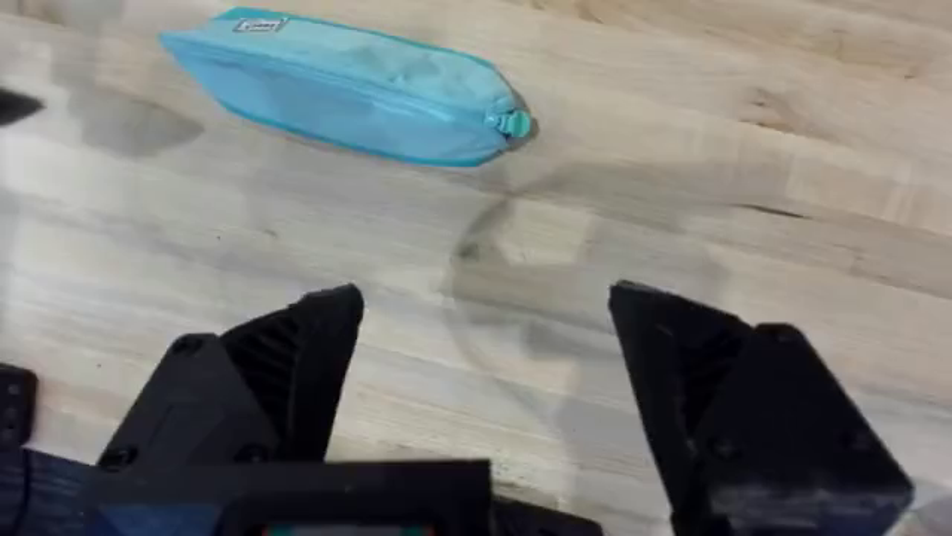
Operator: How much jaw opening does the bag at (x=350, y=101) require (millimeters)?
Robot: Around 79 millimeters across.
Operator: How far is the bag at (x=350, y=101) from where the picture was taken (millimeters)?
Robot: About 343 millimeters.
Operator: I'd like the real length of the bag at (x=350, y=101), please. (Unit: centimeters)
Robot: Approximately 24.6 centimeters.
